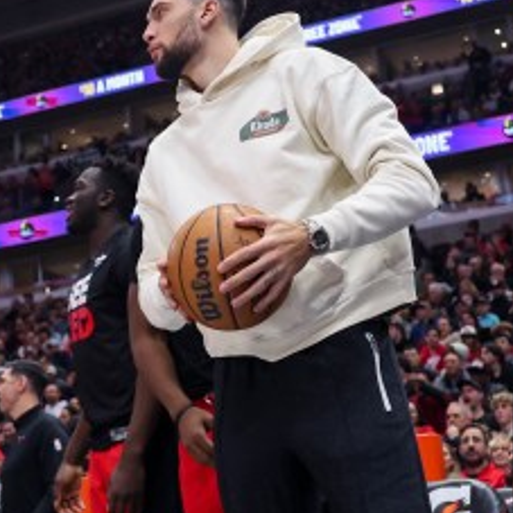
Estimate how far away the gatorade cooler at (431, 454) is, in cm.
673.8
